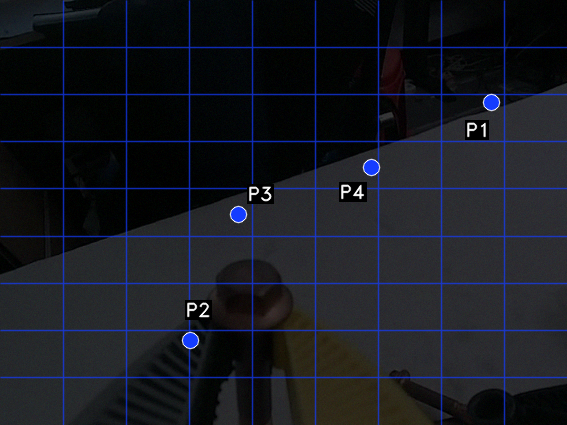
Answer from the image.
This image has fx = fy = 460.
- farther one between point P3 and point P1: point P1
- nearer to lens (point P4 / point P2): point P2
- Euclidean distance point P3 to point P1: 178.8 cm
